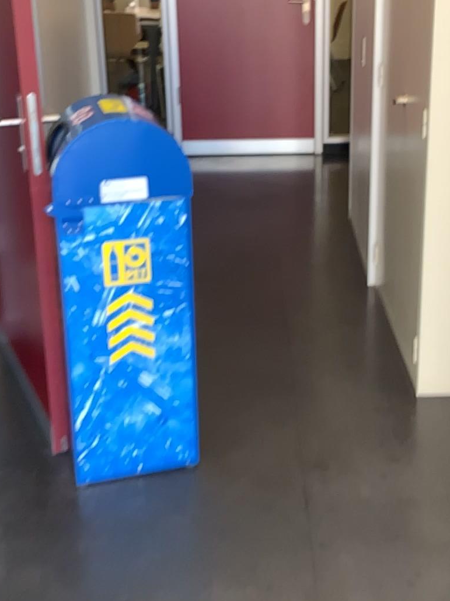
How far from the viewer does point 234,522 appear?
266 cm

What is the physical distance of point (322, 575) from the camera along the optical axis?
8.03ft

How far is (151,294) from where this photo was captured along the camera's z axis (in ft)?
8.67

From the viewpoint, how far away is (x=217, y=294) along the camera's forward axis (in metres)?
4.21

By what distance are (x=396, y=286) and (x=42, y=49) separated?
155 centimetres

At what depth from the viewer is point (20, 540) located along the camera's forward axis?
2629 millimetres

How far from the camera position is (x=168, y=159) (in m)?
2.54

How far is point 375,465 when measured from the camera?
290 centimetres

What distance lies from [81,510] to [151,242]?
2.60 ft

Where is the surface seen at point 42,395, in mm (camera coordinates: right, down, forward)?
(-572, 295, 3031)

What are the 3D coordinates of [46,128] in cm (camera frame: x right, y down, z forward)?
(-50, -48, 264)

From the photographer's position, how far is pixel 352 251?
4.66m

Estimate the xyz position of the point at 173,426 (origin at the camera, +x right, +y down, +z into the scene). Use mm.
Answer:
(-151, 369, 2836)

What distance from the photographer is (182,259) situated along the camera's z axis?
2.64m
